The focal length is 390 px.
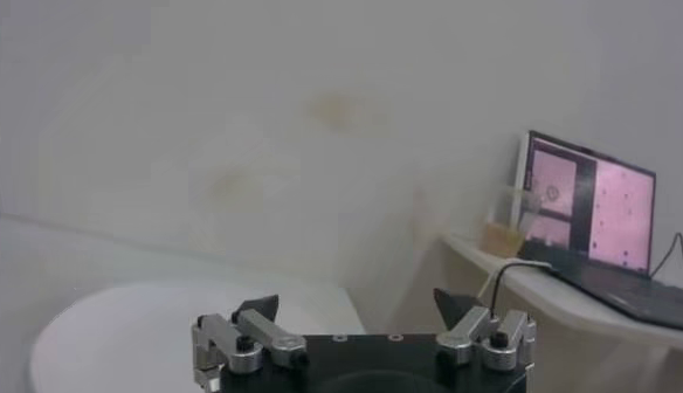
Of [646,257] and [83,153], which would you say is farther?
[646,257]

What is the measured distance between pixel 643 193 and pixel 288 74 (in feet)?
2.641

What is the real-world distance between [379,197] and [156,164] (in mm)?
409

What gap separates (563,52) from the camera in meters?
0.776

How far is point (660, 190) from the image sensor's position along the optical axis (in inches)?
34.60

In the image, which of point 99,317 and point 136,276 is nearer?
point 99,317

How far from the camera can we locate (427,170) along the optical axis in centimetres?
76.7

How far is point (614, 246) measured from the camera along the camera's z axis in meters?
0.799

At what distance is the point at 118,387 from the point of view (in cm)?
34.2

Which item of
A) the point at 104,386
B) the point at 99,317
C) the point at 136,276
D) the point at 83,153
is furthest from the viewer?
the point at 83,153

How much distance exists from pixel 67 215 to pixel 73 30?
300mm

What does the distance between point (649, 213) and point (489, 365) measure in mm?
934

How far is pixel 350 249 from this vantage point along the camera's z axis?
76.7 centimetres

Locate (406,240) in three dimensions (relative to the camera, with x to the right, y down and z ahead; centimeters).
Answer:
(13.3, 9.0, 78.7)

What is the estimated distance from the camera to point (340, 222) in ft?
2.466

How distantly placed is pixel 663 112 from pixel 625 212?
24.3cm

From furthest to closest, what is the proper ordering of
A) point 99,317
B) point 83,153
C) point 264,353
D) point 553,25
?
point 553,25
point 83,153
point 99,317
point 264,353

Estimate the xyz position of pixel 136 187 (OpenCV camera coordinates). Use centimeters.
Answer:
(-35.5, -1.5, 66.3)

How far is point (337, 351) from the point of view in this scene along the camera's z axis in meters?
0.155

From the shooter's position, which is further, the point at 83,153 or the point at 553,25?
the point at 553,25

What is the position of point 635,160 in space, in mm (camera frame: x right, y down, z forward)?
(655, -79, 854)

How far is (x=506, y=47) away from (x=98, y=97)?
0.737m

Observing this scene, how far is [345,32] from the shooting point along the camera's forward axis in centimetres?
68.4
